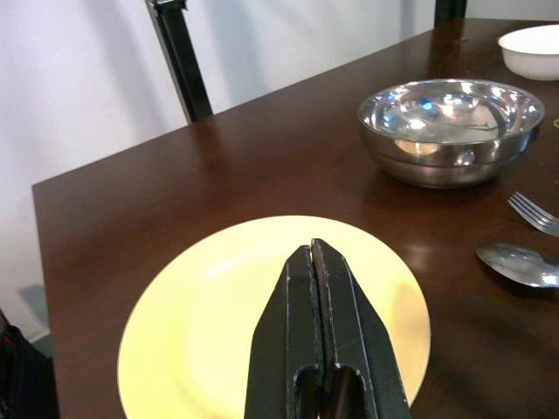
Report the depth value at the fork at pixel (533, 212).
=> Its depth is about 29.5 centimetres.
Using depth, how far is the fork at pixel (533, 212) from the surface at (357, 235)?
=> Around 15.1 centimetres.
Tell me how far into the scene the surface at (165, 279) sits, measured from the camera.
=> Around 28.0 centimetres.
